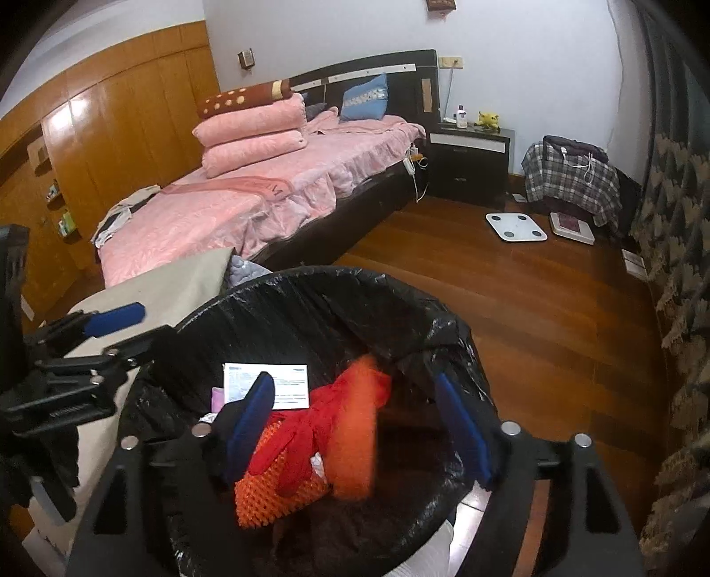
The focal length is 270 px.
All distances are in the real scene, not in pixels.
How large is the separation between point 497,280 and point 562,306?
0.300 metres

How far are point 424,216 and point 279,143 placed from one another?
0.887 m

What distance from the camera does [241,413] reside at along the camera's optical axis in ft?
0.286

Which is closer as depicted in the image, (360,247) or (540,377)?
(540,377)

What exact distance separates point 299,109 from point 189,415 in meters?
1.405

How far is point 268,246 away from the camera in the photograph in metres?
0.928

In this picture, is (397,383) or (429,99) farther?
(429,99)

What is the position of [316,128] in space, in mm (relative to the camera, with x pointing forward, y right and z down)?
(1701, -287, -1286)

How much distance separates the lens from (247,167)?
1185 millimetres

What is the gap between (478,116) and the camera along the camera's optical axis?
1356 mm

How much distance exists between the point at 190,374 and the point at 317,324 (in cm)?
17.5

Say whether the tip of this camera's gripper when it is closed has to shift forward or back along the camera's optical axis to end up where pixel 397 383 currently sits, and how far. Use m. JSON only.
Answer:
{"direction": "forward", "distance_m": 0.136}

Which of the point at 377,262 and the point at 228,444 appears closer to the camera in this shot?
the point at 228,444

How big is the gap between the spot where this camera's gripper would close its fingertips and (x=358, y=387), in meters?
0.174

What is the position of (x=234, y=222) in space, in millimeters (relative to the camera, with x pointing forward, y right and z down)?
(791, -386, -260)

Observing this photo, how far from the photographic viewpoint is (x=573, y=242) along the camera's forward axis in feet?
3.598

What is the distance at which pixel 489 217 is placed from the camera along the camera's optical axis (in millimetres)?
1339

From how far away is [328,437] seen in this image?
0.258 m

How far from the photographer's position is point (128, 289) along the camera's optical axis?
42.8 centimetres

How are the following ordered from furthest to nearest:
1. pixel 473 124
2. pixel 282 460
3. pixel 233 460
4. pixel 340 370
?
pixel 473 124
pixel 340 370
pixel 282 460
pixel 233 460

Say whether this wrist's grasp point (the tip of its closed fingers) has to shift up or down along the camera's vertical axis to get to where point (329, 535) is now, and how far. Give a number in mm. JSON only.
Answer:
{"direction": "down", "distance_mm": 138}

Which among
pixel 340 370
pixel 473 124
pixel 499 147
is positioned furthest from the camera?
pixel 473 124

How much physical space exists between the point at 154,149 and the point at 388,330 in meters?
3.507

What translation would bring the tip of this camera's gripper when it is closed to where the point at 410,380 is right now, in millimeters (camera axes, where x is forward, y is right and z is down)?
(91, 46, 28)

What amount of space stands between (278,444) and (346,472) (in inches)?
3.25

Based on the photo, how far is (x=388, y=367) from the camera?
0.295 m

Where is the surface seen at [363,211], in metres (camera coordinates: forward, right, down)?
(1.267, 0.039, -0.441)
